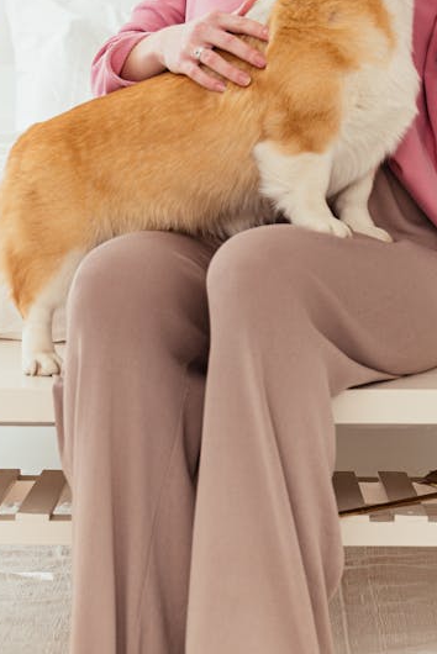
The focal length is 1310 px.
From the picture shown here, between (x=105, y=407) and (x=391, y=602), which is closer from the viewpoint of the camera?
(x=105, y=407)

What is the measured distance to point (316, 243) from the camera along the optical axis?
136 centimetres

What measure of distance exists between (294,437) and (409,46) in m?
0.50

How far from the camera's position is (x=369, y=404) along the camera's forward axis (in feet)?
4.64

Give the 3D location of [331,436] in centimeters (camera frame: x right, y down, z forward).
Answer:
(11, 11, 131)

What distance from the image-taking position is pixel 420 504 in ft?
5.13

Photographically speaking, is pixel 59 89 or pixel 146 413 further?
pixel 59 89

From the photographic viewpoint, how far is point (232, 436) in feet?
4.10

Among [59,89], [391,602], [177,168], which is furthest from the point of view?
[59,89]

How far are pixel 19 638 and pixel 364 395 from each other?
2.28ft

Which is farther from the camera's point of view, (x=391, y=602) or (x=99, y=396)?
(x=391, y=602)

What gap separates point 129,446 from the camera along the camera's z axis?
51.1 inches

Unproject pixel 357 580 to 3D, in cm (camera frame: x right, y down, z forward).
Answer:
(21, 39, 204)

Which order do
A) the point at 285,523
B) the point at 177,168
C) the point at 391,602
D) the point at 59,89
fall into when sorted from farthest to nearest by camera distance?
the point at 59,89 → the point at 391,602 → the point at 177,168 → the point at 285,523

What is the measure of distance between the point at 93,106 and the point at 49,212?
5.8 inches

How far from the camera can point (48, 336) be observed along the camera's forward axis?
5.09ft

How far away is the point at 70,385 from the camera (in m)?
1.34

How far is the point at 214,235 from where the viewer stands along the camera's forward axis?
60.2 inches

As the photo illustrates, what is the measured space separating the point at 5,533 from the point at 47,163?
42 cm

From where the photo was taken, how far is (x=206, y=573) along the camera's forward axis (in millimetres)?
1242

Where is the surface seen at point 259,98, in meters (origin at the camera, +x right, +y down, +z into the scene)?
(0.05, -0.26, 1.46)

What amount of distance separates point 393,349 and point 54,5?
77.2 inches

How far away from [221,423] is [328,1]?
51cm
